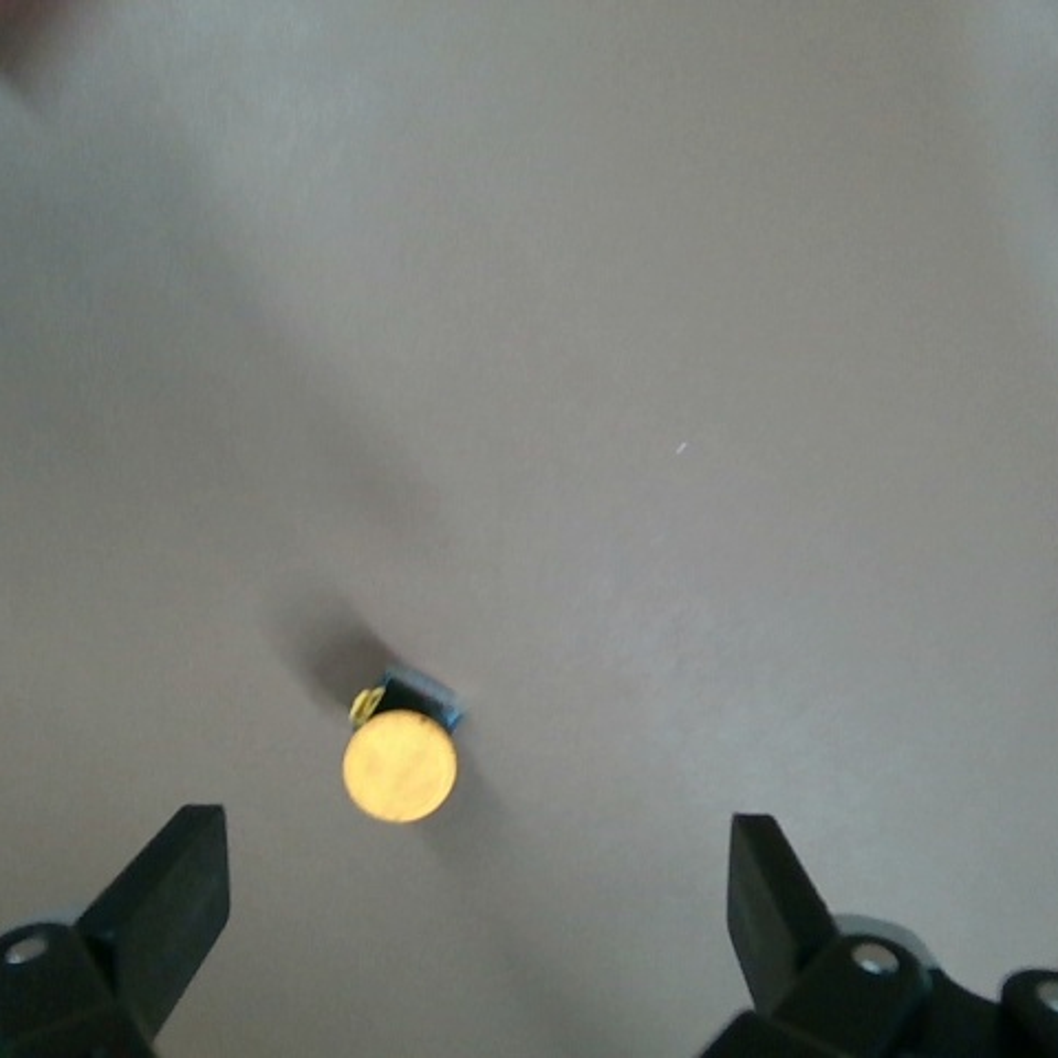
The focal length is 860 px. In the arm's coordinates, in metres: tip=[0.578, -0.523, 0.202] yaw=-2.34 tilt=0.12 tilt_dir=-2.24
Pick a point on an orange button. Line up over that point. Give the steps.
Orange button: pixel (400, 763)
Where the gripper would land: (451, 649)
Offset right in the image ≈ -0.020 m
Offset up in the image ≈ -0.024 m
Image right, in the arm's axes = (cos(yaw), sin(yaw)) = (cos(-2.34), sin(-2.34)) = (-0.696, -0.718)
Image up, in the arm's axes = (-sin(yaw), cos(yaw)) = (0.718, -0.696)
Move = offset right * image right + offset up * image up = -0.020 * (-0.696, -0.718) + (-0.024) * (0.718, -0.696) = (-0.003, 0.031) m
New position = tip + move = (0.578, -0.523) + (-0.003, 0.031) = (0.575, -0.492) m
Distance to move = sqrt((-0.003)^2 + 0.031^2) = 0.031 m
Already lined up (within 0.02 m)? 0.031 >= 0.02, so no
